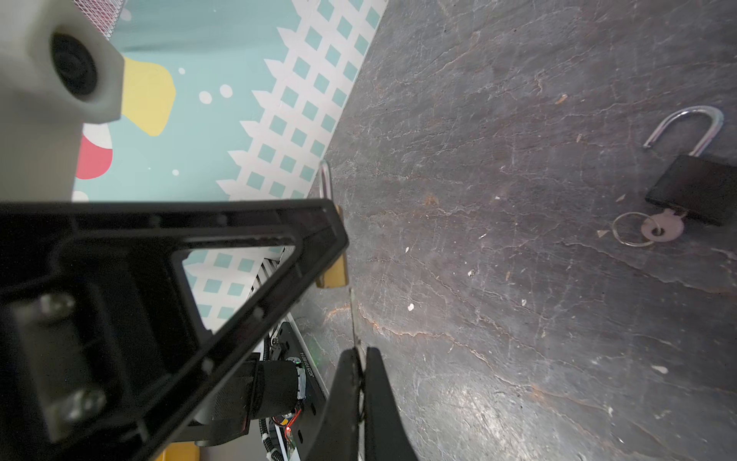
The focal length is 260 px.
Of the two, the point at [99, 279] and the point at [423, 300], the farther is the point at [423, 300].
Relative to the camera, the point at [599, 70] sits at a depth of 20.3 centimetres.
The point at [170, 357] lies at a distance from the point at [423, 300] of about 22.7 centimetres.
The camera is separated from the point at [589, 130] by 19.7 centimetres.
The point at [209, 362] lies at a distance from the point at [589, 130] of about 26.9 centimetres.
